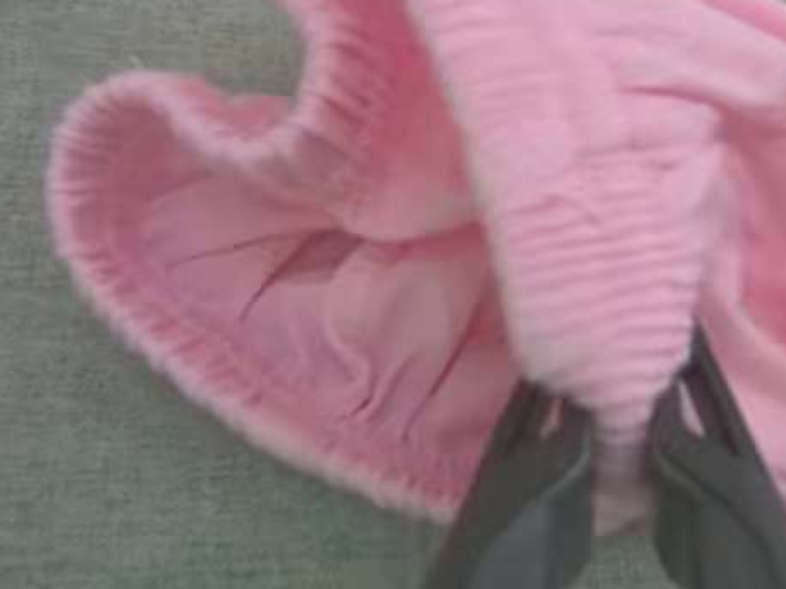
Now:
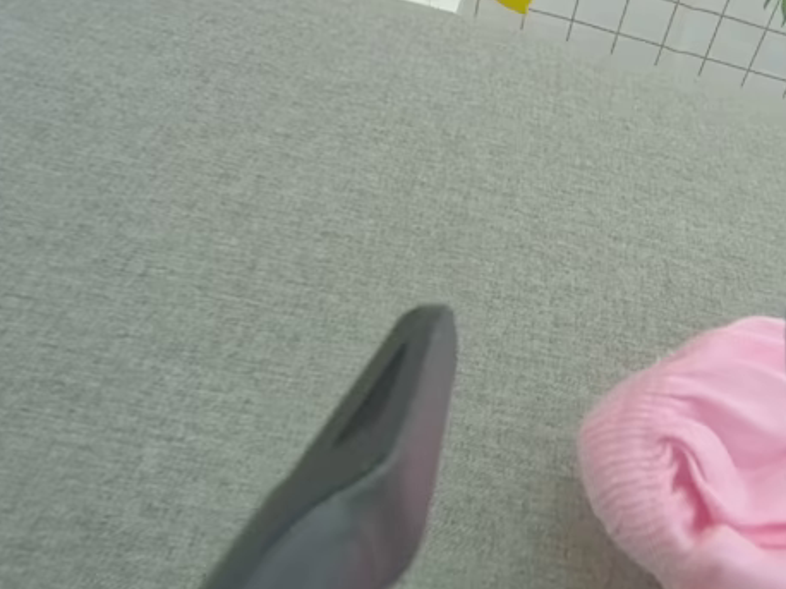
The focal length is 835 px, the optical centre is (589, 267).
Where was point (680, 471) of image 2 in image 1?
moved
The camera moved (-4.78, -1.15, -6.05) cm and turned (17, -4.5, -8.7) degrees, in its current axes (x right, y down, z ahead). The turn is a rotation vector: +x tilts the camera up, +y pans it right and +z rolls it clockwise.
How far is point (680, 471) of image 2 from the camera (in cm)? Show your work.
Match in image 1: it moved, so can't triangulate
Depth ≈ 15.2 cm
